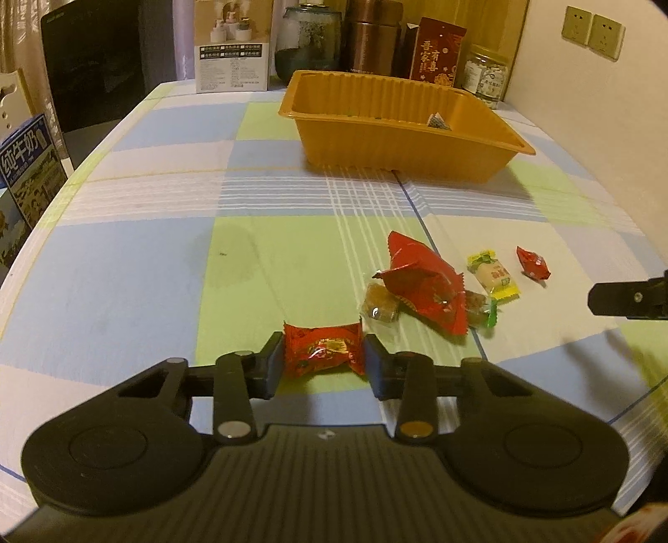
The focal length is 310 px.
what's the gap in depth from the spot at (329, 315) to the orange tray at (400, 142)
(Unit: cm)
Answer:
9
Figure out whether the small red candy at (532, 263) or the spot at (388, 66) is nearer the camera.
Answer:
small red candy at (532, 263)
Give me the range from the camera to the copper canister at (373, 38). (Unit: cm)
Answer:
46
Judging by depth only, is the brown candy at (380, 307) nearer to the viewer than the red tin at (434, 50)?
Answer:
yes
Kindly provide the distance between the big red packet at (426, 283) and the orange tray at (400, 142). (Unit: cm)
Answer:
17
